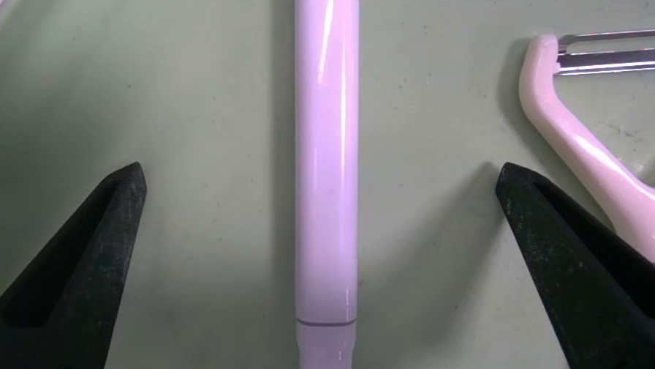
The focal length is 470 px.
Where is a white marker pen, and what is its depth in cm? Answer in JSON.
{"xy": [327, 151], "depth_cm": 11.5}
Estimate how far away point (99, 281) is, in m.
0.090
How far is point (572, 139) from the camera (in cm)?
11.6
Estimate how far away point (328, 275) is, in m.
0.118
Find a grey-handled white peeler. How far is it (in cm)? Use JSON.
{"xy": [615, 165], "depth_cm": 11.5}
